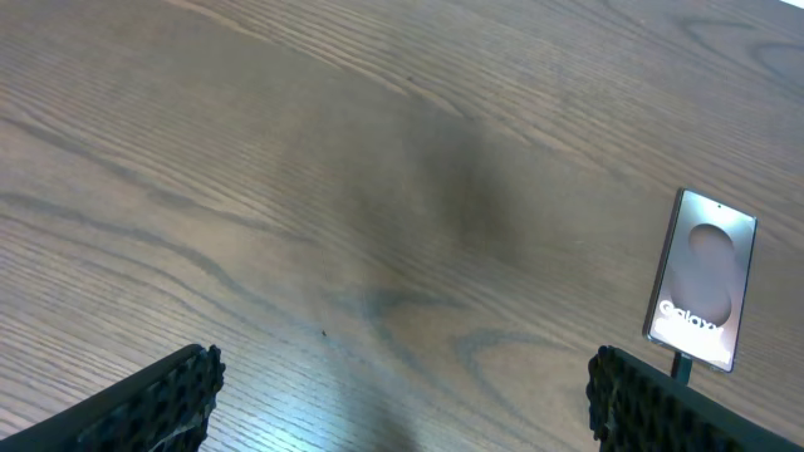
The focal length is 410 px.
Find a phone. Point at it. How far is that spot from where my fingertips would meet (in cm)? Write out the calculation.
Where the fingertips would meet: pixel (401, 371), depth: about 9.5 cm
Phone: pixel (694, 318), depth: about 37.2 cm
Ahead = object depth - fingertip depth = 37.2 - 9.5 = 27.7 cm
Right of the fingertips: about 26.6 cm
Down from the fingertips: about 5.1 cm
Total distance = sqrt(ahead^2 + right^2 + down^2) = sqrt(27.7^2 + 26.6^2 + 5.1^2) = 38.7 cm
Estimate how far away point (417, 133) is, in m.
0.412
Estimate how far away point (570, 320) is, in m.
0.363
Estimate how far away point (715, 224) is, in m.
0.405
